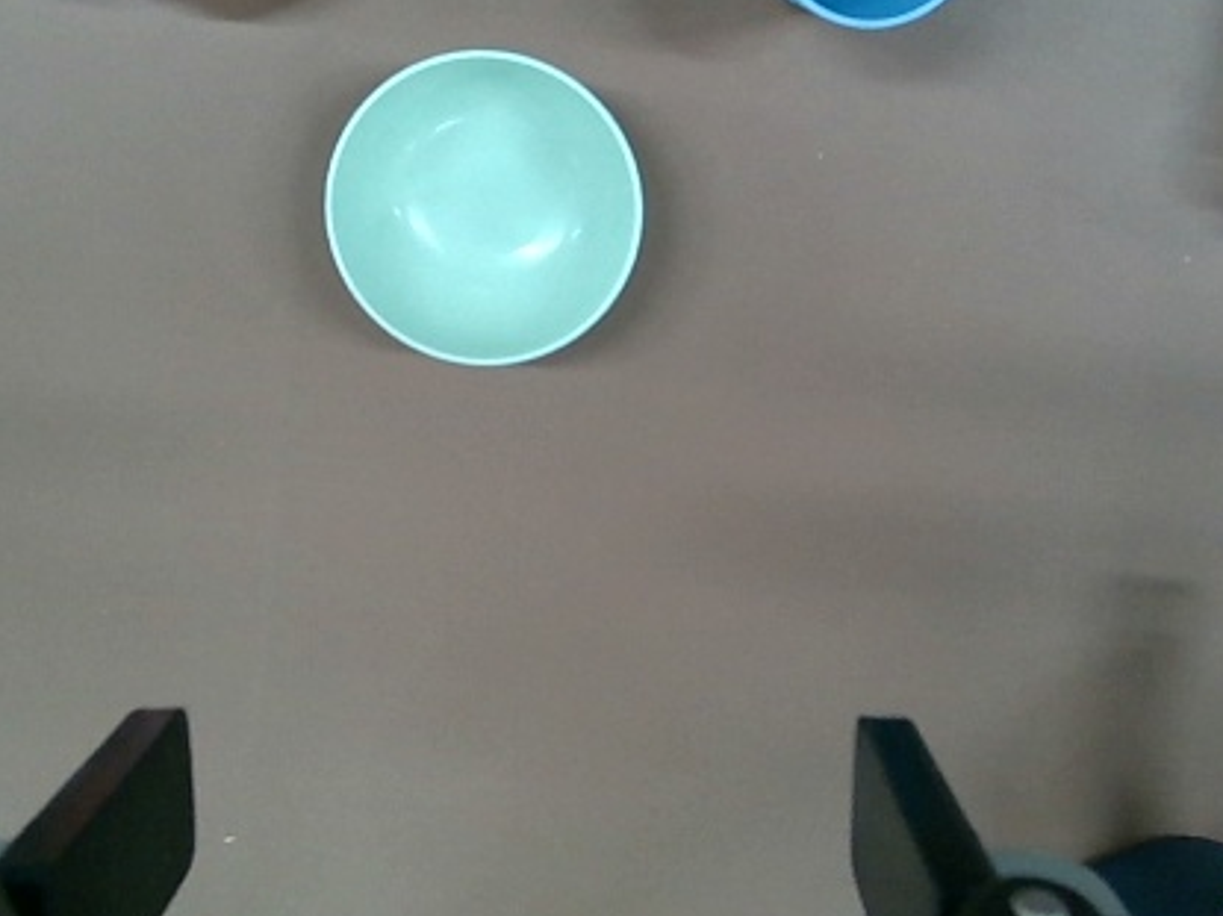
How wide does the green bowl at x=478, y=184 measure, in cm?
About 13.6 cm, judging by the image.
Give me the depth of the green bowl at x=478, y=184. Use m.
The green bowl at x=478, y=184 sits about 0.534 m away.
